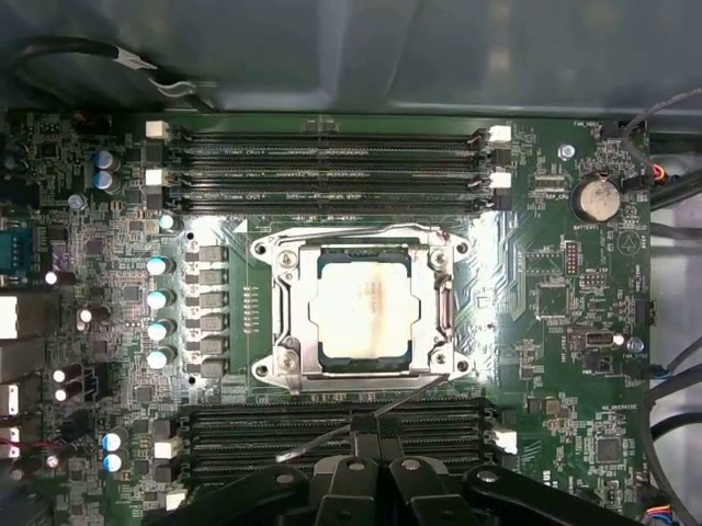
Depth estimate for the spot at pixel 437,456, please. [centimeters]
20.5 centimeters, roughly.
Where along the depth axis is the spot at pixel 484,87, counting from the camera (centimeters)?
Maybe 18.1 centimeters.
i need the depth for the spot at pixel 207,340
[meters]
That's 0.194 meters.
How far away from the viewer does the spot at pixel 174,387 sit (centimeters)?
The depth is 20.0 centimeters.
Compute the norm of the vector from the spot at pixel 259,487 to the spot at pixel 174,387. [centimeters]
The distance is about 11.5 centimeters.
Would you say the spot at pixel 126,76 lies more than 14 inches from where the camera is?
Nope
